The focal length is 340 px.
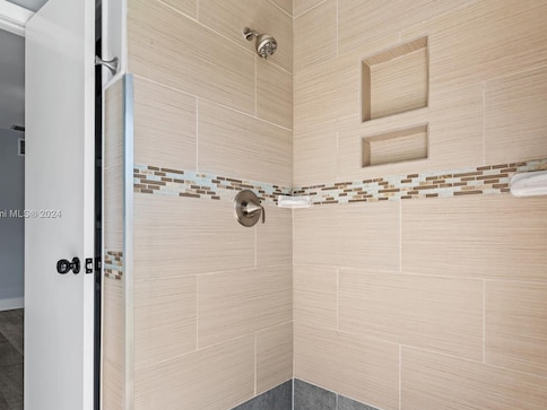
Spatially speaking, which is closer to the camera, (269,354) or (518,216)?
(518,216)

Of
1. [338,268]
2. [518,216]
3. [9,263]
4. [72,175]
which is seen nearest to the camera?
[518,216]

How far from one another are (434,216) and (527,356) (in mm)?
521

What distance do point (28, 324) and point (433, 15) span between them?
2.14 meters

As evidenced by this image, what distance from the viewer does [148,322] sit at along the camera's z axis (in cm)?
114

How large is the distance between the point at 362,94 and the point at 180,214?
0.92m

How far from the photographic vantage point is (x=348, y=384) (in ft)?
4.82

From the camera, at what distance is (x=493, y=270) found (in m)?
1.13

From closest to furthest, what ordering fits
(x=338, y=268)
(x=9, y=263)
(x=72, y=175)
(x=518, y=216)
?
(x=518, y=216), (x=72, y=175), (x=338, y=268), (x=9, y=263)

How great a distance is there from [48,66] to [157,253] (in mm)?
943

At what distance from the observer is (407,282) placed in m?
1.31

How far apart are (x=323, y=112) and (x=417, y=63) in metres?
0.44

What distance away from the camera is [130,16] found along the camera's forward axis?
117 cm

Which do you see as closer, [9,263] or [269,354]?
[269,354]

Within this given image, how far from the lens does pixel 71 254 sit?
1.26 metres

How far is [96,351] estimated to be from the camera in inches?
47.4

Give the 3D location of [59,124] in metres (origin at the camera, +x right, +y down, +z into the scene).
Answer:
(-0.84, -0.32, 1.37)

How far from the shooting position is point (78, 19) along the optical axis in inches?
49.8

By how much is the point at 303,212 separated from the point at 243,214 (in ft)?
1.11

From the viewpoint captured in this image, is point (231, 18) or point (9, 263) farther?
point (9, 263)

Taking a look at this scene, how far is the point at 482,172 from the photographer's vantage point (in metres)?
1.16

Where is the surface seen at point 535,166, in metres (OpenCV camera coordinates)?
(0.82, -0.12, 1.06)

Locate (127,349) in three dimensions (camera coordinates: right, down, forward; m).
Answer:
(-0.47, 0.46, 1.09)
